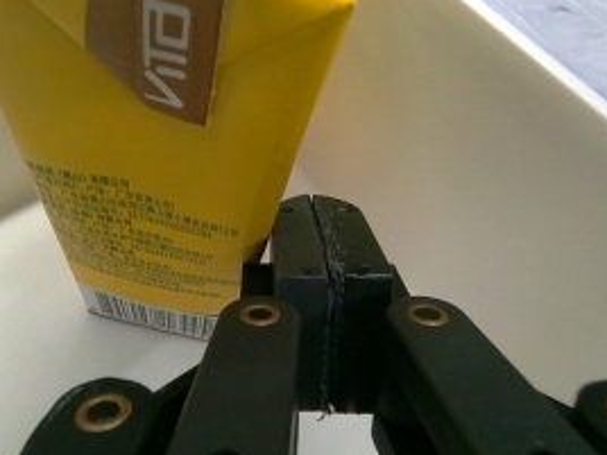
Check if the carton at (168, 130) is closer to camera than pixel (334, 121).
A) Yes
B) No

A

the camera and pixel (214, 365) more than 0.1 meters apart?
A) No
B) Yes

A

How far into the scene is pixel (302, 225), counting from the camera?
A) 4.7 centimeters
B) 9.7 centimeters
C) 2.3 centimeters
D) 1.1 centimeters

B

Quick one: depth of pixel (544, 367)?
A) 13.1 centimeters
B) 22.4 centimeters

A

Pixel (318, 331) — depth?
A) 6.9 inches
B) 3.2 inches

B

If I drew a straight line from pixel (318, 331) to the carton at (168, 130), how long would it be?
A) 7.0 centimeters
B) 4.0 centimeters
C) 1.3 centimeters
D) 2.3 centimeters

B

